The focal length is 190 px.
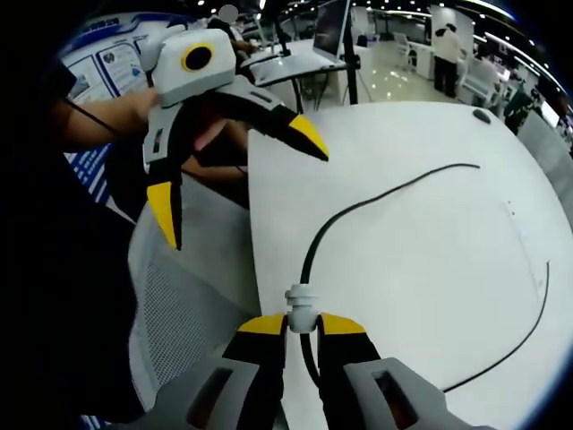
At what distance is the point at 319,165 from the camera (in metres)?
0.387

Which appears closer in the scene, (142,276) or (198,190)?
(142,276)

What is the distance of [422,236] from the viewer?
266 millimetres

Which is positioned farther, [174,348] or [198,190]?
[198,190]

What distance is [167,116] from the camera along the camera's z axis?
11.4cm

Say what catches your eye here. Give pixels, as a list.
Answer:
- black cable [309,255]
- cable gland [302,304]

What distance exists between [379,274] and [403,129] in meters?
0.400

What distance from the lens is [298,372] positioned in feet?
0.673

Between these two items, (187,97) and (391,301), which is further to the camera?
(391,301)

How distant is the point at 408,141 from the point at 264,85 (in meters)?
0.414

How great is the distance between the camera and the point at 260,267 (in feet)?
0.982

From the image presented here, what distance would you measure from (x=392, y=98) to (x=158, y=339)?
117.07 inches

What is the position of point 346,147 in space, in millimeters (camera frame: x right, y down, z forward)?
(118, -174, 402)

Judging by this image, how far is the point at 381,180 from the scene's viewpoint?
13.27 inches

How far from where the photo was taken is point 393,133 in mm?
405

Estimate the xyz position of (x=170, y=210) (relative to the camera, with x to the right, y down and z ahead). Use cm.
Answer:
(-8.8, -0.9, 11.3)

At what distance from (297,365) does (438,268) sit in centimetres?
26.0

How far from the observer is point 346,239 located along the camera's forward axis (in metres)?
0.294
